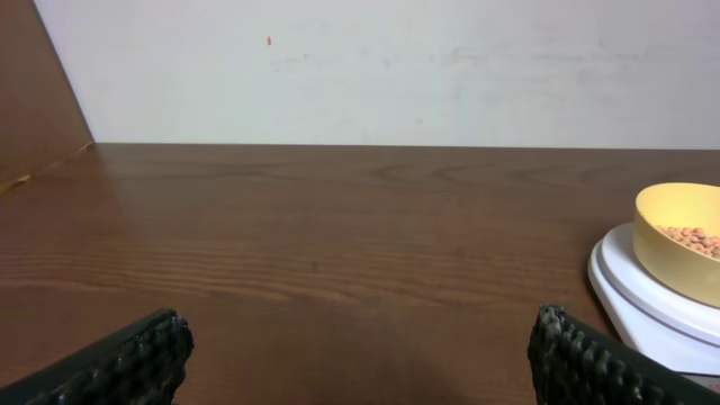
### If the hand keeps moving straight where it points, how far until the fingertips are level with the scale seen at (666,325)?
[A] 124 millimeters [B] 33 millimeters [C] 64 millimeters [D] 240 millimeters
A

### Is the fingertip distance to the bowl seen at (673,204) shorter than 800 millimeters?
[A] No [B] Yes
B

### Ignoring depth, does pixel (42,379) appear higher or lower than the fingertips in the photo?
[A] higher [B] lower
B

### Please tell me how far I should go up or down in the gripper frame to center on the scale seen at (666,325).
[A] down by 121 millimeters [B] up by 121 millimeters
A

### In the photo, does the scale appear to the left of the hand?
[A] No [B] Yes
A

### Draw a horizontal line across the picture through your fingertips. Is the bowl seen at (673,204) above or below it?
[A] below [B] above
B

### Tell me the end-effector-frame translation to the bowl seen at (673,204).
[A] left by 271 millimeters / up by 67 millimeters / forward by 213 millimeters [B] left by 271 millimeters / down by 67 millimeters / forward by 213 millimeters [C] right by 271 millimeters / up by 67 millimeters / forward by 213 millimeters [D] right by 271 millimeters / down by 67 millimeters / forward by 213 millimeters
D

